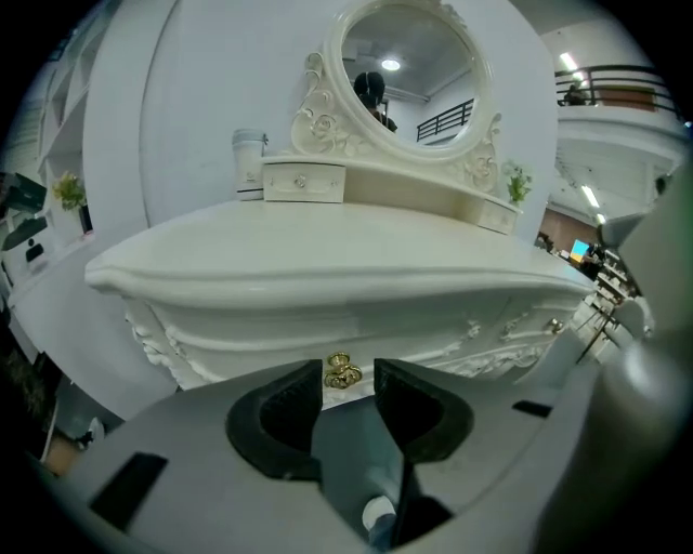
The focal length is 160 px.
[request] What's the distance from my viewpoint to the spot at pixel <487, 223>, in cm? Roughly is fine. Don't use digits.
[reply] Thirty-seven centimetres
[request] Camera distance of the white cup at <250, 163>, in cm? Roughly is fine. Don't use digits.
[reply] Thirty-one centimetres
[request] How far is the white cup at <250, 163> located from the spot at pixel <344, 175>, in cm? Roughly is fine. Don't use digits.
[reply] Twenty-four centimetres
